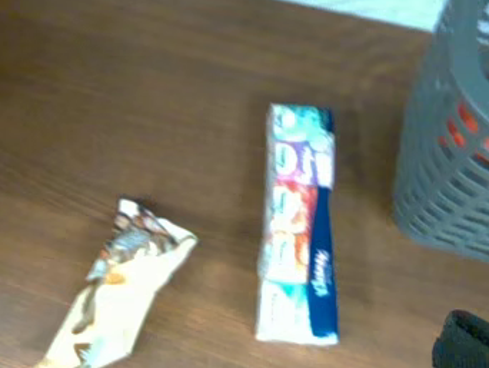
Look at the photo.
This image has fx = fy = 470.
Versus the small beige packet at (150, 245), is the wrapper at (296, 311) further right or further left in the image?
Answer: right
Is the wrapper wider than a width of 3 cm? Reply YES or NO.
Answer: YES.
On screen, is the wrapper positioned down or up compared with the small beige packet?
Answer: down
